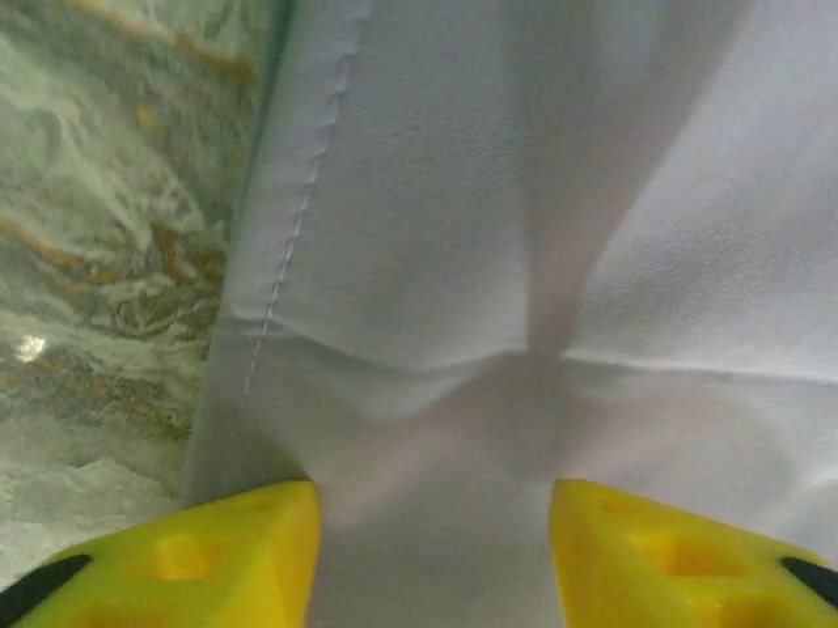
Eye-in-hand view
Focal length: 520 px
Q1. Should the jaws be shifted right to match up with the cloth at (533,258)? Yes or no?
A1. Yes.

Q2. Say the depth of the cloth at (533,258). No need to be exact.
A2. 84 millimetres.

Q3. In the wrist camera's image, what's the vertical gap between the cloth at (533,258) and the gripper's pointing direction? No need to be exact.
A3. 44 millimetres up.

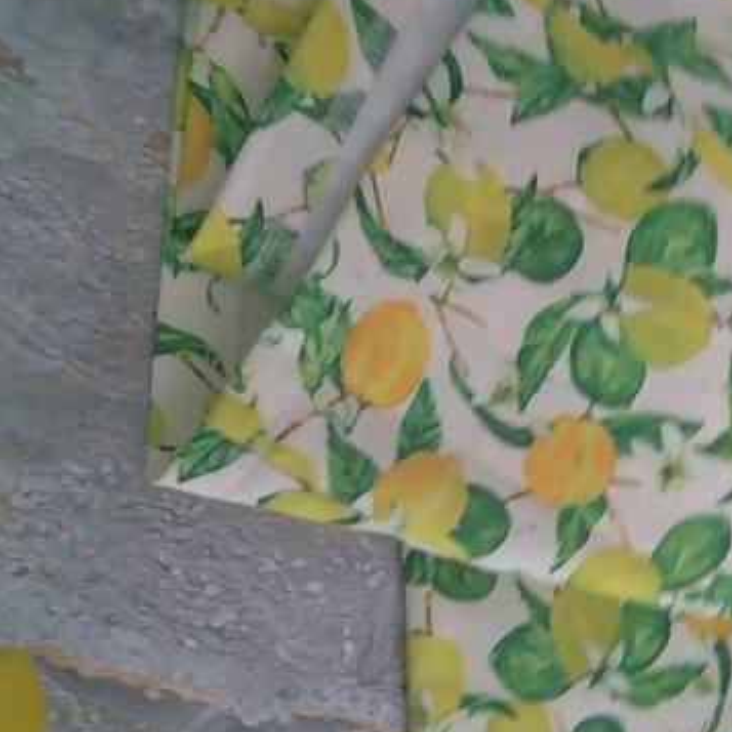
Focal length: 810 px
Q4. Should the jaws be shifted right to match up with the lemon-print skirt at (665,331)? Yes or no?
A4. Yes.

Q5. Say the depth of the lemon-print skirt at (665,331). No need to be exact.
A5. 193 millimetres.

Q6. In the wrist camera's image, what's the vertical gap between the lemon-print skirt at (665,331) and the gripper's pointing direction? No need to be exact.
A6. 2 millimetres up.

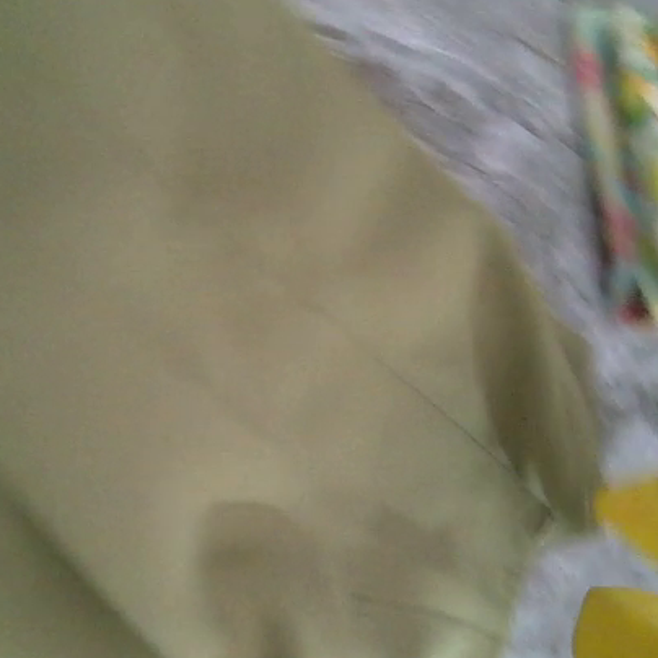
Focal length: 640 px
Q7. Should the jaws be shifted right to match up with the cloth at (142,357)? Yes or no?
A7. No.

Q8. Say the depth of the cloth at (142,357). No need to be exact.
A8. 232 millimetres.

